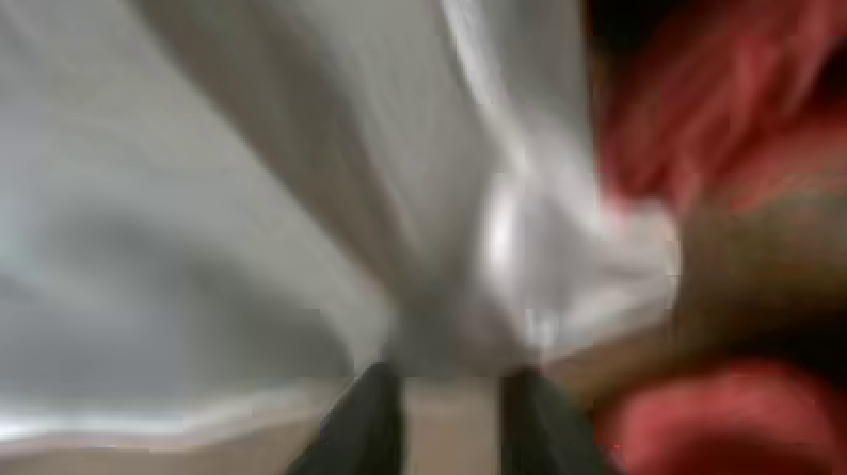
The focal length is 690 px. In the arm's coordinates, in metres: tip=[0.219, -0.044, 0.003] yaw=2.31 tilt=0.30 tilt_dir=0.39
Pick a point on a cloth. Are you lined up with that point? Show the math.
Cloth: pixel (521, 265)
Spot straight below the gripper: (463, 284)
Offset right in the picture ≈ 0.008 m
Offset up in the picture ≈ 0.005 m
Picture right, in the arm's axes = (cos(yaw), sin(yaw)) = (cos(2.31), sin(2.31)) = (-0.674, 0.739)
Picture up, in the arm's axes = (-sin(yaw), cos(yaw)) = (-0.739, -0.674)
Move = offset right · picture right + offset up · picture up = 0.008 · (-0.674, 0.739) + 0.005 · (-0.739, -0.674) = (-0.009, 0.003) m
Target = tip + move = (0.219, -0.044) + (-0.009, 0.003) = (0.210, -0.041) m
Length of the move = √((-0.009)² + 0.003²) = 0.009 m
Lined up (within 0.02 m)? 0.009 < 0.02, so yes
